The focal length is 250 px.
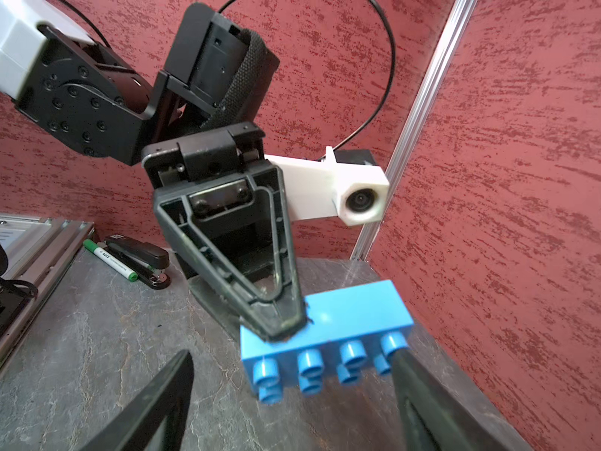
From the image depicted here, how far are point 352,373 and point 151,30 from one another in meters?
0.585

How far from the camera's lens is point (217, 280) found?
0.100m

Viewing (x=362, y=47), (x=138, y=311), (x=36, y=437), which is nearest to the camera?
(x=36, y=437)

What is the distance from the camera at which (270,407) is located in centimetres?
34.2

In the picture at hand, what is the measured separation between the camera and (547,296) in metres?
0.422

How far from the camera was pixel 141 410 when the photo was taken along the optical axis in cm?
6.6

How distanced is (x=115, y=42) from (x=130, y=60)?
0.030m

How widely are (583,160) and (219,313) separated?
1.820 feet

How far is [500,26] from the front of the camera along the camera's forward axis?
0.517m

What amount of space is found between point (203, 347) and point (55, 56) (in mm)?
357

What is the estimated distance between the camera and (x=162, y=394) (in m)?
0.074

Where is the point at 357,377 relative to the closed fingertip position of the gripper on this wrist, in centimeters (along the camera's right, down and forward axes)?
(2.4, 0.6, 0.4)

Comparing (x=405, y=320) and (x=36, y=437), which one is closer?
(x=405, y=320)

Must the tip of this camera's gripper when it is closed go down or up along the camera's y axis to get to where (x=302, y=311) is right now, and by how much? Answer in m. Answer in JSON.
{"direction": "up", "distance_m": 0.020}

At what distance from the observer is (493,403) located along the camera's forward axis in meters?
0.479

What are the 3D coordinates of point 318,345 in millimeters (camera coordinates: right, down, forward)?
(6, 40, 91)

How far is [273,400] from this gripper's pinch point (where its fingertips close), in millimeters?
15

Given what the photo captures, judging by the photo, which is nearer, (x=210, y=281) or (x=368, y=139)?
(x=210, y=281)

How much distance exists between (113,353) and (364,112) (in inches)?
26.11

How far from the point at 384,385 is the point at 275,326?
16.81 inches

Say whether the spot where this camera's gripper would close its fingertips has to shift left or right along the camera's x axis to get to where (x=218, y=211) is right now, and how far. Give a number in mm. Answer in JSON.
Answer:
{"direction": "left", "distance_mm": 40}

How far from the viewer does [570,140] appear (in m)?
0.409

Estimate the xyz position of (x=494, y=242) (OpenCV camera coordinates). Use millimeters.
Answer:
(372, 31, 499)

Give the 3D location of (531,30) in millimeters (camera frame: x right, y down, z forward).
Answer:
(421, -332, 468)

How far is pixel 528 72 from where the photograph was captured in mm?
468

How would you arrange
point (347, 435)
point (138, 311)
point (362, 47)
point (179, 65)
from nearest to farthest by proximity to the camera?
point (179, 65) → point (347, 435) → point (138, 311) → point (362, 47)
